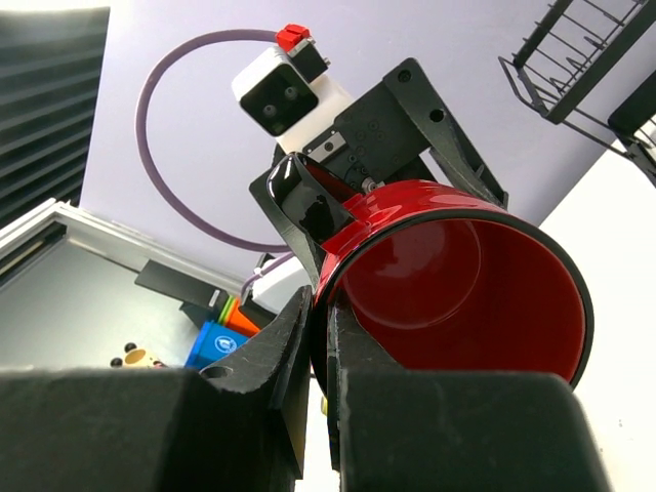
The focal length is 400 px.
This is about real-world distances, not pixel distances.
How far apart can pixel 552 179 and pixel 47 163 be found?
3172 mm

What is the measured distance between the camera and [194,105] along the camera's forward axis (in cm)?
73.8

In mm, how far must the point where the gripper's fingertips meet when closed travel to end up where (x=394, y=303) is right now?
67

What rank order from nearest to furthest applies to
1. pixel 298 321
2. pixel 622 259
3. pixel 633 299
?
pixel 298 321 → pixel 633 299 → pixel 622 259

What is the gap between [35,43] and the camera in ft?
7.078

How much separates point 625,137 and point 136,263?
11.022 ft

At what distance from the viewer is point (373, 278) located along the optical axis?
201mm

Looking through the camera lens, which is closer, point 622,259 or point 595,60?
point 595,60

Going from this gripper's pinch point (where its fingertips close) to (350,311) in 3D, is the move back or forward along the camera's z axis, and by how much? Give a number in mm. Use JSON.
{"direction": "back", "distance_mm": 36}

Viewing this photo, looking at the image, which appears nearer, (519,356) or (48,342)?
(519,356)

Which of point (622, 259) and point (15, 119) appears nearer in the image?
point (622, 259)

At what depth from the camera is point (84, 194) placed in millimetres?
886

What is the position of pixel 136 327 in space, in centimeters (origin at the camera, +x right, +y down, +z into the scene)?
(-146.0, 61.3, 292.4)

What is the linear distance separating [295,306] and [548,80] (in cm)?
70.4

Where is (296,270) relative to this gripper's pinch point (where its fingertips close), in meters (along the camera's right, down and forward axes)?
(-0.041, 0.013, 0.325)

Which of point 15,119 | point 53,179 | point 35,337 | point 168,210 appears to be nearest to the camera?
point 168,210

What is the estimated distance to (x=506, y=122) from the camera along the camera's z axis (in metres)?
0.714

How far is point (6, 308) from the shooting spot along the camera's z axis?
2.696 meters

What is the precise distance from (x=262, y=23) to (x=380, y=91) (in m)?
0.523

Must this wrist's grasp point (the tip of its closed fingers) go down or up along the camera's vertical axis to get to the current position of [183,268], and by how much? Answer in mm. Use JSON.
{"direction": "down", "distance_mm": 38}

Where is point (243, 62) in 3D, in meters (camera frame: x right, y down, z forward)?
(-0.160, -0.314, 0.690)

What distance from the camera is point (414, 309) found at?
20.6 centimetres

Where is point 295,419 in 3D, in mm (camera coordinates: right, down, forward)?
(-8, 35, 79)

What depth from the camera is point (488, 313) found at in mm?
189

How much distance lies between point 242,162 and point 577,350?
0.727 m

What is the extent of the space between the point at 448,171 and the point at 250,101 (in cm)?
13.0

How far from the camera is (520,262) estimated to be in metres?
0.167
